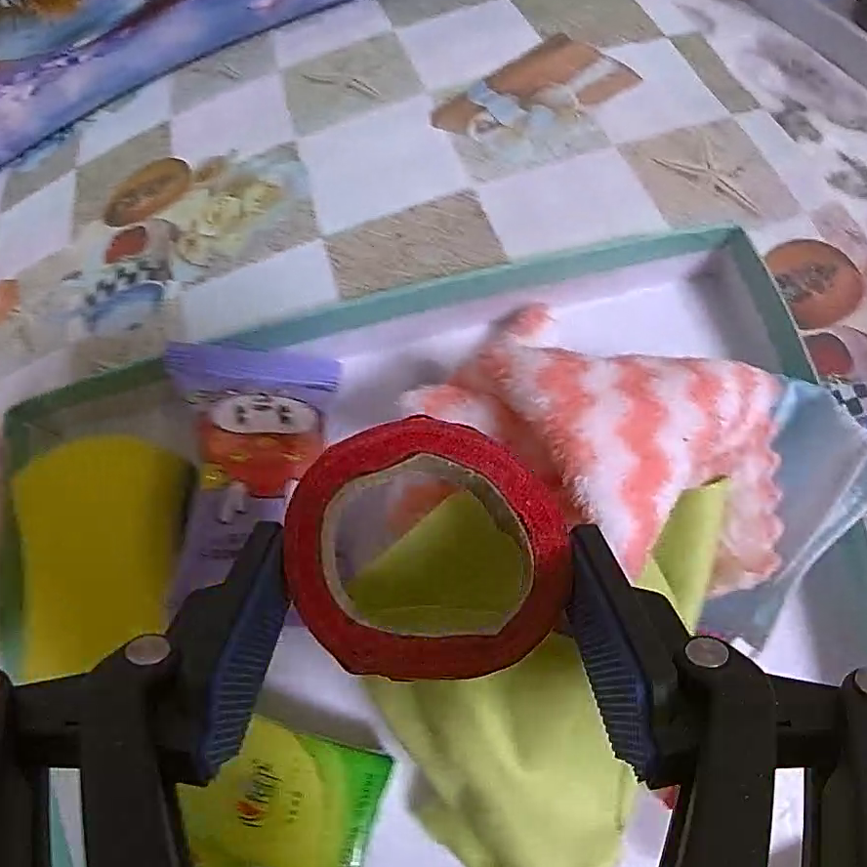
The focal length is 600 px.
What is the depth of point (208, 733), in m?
0.066
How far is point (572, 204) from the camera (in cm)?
23.2
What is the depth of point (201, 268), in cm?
25.0
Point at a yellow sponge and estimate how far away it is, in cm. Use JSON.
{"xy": [97, 510], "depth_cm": 17.8}
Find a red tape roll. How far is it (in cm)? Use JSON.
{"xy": [422, 444], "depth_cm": 11.9}
